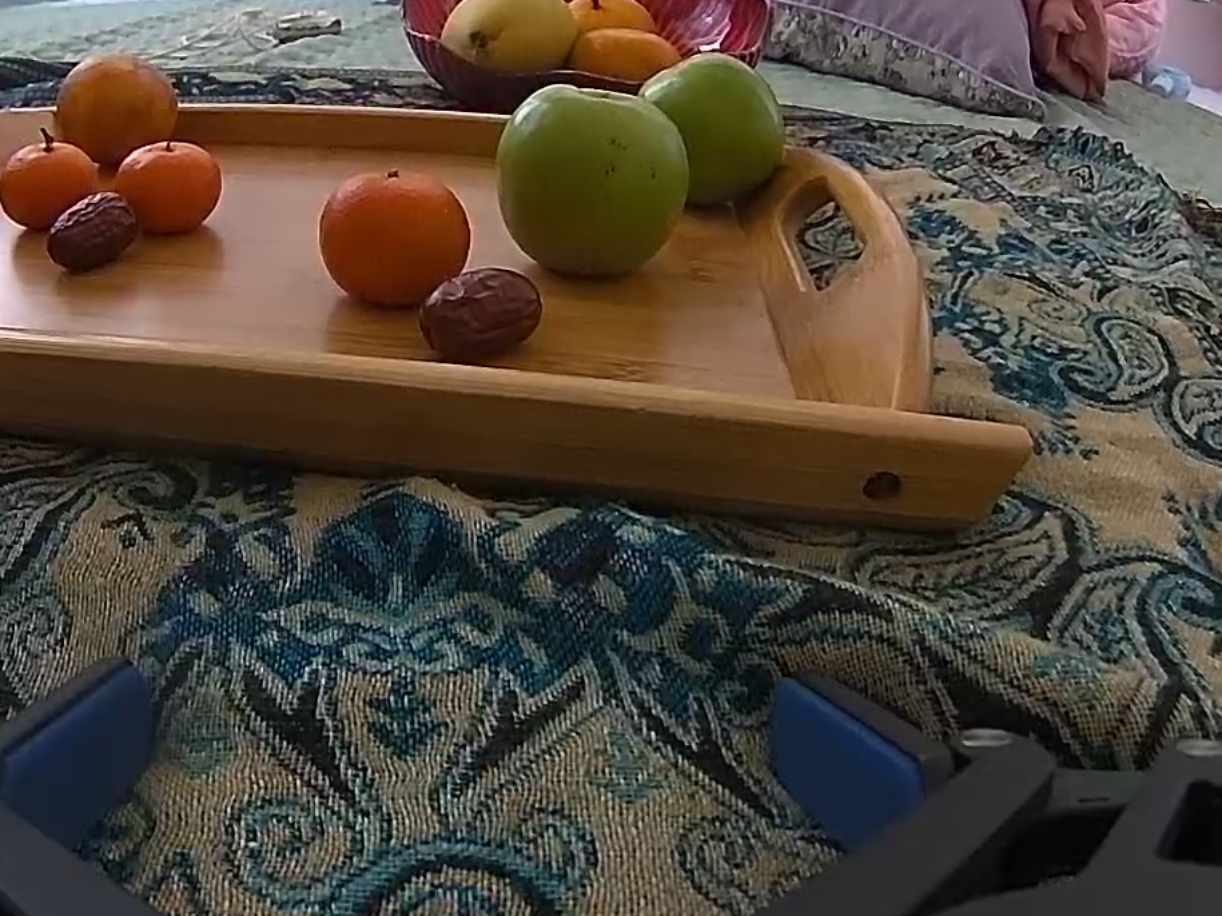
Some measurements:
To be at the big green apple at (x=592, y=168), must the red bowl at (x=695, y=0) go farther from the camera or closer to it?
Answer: closer
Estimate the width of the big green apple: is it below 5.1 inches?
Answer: Yes
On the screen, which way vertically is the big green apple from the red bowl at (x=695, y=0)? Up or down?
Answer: down
